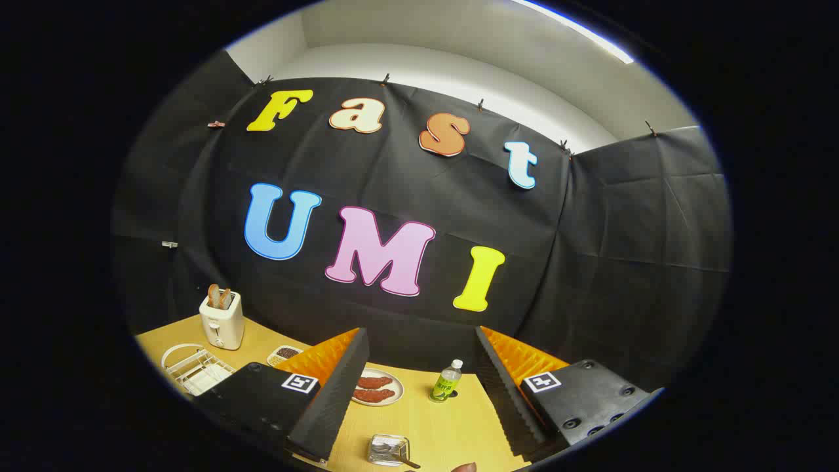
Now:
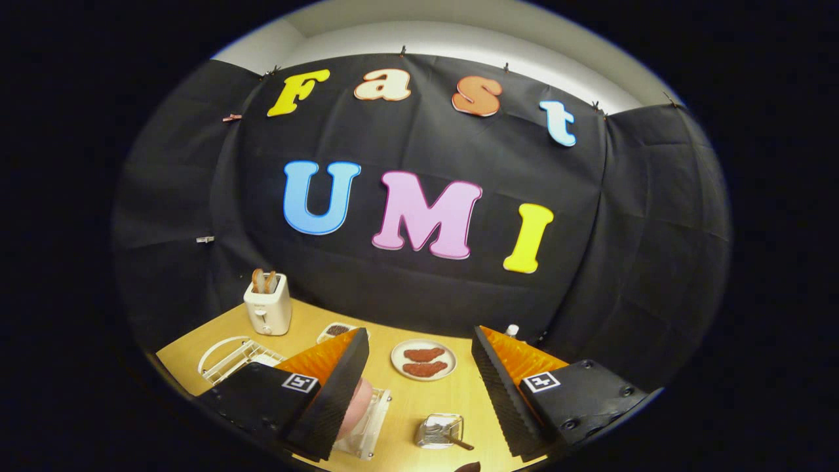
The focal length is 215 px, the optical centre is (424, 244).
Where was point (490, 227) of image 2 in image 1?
[441, 267]
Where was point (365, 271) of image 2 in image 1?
[315, 300]
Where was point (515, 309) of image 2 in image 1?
[462, 345]
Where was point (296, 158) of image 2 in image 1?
[263, 180]
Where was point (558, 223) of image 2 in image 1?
[510, 265]
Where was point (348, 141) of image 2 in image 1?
[314, 170]
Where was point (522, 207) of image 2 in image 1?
[474, 249]
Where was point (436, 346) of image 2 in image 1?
[384, 375]
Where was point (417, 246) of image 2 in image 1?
[368, 282]
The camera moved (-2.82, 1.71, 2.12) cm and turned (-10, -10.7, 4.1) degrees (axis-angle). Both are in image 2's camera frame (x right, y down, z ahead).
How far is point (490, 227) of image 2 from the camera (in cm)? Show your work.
In image 1: (441, 267)
Lens distortion: small
Without the rotation = (441, 267) rotated by (10, 10.7, -4.1) degrees = (483, 227)
Parallax in x = 483 - 490 = -7 px, too small to triangulate
Estimated depth ≈ 70.5 cm
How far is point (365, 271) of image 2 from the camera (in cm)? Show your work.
In image 1: (315, 300)
Lens distortion: too large to triangulate
Estimated depth ≈ 73.5 cm
